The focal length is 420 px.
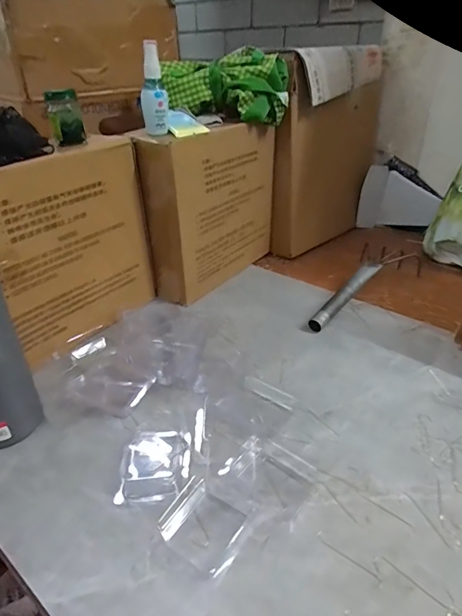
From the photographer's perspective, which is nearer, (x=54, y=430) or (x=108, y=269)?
(x=54, y=430)

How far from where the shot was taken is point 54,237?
57.3cm

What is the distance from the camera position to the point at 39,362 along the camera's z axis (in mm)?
611

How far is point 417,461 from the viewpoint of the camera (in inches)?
18.04

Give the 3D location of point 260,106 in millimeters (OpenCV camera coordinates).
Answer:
(51, -343, 721)

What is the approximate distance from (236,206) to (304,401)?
40.2 centimetres

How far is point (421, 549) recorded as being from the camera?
37.7cm

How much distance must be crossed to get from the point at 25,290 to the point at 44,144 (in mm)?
192

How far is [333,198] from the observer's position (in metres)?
0.97

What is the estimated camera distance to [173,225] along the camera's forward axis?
68.1 centimetres

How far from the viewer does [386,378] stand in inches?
22.61

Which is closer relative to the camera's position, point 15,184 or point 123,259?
point 15,184

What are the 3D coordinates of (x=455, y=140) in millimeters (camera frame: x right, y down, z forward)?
(497, -371, 937)

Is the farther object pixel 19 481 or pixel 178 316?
pixel 178 316

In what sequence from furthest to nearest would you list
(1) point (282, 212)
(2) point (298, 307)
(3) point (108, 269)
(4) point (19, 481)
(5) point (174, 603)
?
(1) point (282, 212) > (2) point (298, 307) > (3) point (108, 269) > (4) point (19, 481) > (5) point (174, 603)

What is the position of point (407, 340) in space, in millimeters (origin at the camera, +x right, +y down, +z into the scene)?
(267, 49, 642)

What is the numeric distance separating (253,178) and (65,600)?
68.0 centimetres

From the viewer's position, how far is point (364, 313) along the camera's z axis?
70.9 cm

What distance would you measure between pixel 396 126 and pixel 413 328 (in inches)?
23.50

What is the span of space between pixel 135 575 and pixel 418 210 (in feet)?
3.18

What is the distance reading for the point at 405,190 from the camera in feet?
3.31

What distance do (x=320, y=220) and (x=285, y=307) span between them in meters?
0.32

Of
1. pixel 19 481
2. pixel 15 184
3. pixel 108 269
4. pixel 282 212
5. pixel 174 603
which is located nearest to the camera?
pixel 174 603
